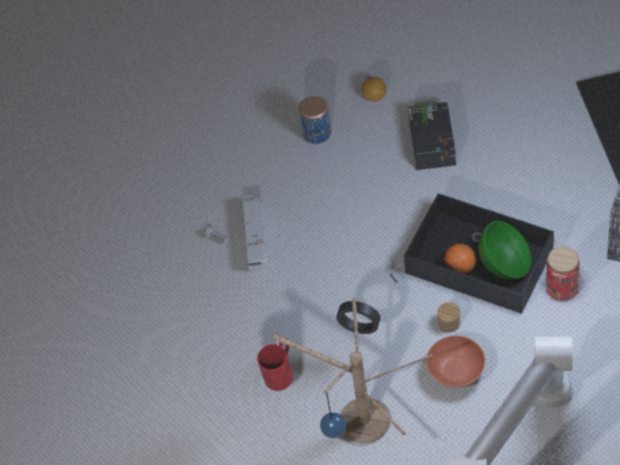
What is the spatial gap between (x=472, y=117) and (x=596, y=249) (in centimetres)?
50.8

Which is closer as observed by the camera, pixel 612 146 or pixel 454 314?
pixel 454 314

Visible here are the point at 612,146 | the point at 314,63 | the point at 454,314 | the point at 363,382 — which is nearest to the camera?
the point at 363,382

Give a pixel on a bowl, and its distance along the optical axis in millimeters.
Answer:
[504,251], 4033 millimeters

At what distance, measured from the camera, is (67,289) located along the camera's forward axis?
13.487ft

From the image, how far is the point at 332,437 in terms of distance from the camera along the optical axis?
3630 mm

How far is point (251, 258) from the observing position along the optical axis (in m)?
4.06

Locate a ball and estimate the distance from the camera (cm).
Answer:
(332, 425), 361.6 cm

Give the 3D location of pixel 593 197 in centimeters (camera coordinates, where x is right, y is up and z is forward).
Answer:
(69.3, 8.6, 411.9)

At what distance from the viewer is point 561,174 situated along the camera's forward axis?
4.17m

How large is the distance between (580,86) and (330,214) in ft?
2.41

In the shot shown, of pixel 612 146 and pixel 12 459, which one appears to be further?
pixel 612 146

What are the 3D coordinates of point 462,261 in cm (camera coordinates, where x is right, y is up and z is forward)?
(35.9, -6.7, 396.4)

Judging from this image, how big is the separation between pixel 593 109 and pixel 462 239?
0.51 m

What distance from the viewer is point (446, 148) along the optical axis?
13.677 ft

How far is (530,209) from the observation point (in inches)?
162.02

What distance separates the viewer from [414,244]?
4.01 m

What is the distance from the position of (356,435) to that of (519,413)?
1.420ft

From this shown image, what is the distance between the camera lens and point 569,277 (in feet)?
12.70
